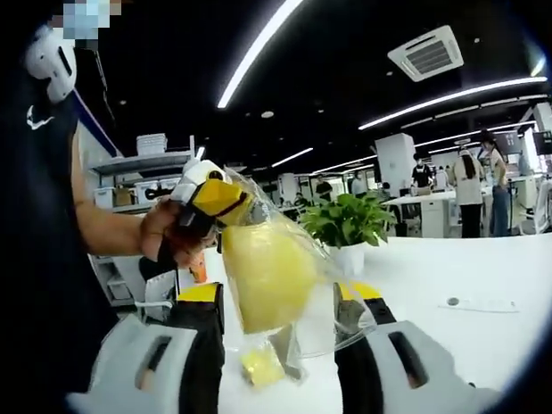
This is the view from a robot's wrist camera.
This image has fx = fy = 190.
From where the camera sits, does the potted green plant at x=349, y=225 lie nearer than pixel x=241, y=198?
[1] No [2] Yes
[1] No
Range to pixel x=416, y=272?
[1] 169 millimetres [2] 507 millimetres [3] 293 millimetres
[2] 507 millimetres
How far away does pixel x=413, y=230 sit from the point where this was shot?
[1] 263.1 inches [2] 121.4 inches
[2] 121.4 inches
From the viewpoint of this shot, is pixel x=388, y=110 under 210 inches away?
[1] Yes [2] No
[1] Yes
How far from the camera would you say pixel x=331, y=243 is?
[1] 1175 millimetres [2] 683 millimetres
[2] 683 millimetres
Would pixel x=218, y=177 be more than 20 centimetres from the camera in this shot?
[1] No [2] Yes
[2] Yes
